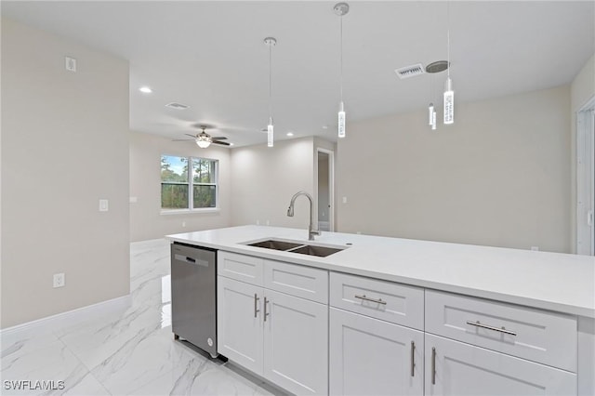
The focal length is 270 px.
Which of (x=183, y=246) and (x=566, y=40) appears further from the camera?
(x=566, y=40)

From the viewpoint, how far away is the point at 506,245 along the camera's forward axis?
401 centimetres

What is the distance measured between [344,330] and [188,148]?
698 centimetres

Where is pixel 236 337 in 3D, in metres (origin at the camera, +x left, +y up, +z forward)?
(0.41, -0.93, 1.79)

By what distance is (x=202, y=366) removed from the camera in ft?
6.33

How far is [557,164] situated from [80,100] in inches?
226

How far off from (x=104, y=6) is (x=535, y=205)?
539 cm

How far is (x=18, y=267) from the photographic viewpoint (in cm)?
220

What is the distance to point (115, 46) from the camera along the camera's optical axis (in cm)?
260

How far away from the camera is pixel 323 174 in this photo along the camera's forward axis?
10328 millimetres

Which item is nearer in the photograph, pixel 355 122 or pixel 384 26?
pixel 384 26

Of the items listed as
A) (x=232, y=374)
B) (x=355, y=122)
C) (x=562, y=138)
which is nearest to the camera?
(x=232, y=374)

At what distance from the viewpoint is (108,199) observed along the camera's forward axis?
2.75m

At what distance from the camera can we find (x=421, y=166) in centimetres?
467

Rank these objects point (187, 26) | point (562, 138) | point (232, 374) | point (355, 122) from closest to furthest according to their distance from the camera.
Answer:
point (232, 374)
point (187, 26)
point (562, 138)
point (355, 122)

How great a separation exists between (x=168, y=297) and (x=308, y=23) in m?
3.28

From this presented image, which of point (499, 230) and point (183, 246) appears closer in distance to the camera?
point (183, 246)

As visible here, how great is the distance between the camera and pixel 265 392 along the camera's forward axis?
168 centimetres

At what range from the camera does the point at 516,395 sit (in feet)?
3.24

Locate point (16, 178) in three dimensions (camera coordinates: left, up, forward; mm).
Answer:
(2299, 156, 2195)

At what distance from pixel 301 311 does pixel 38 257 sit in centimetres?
240

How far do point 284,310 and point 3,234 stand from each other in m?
2.36

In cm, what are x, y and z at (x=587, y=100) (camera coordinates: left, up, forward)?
(-321, 108, 297)
